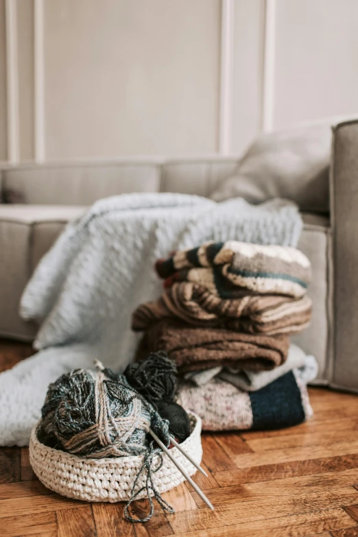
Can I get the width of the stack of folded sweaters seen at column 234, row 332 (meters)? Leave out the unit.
0.36

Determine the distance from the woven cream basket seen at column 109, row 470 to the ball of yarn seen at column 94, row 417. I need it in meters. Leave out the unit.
0.09

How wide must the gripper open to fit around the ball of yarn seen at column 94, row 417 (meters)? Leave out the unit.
0.18

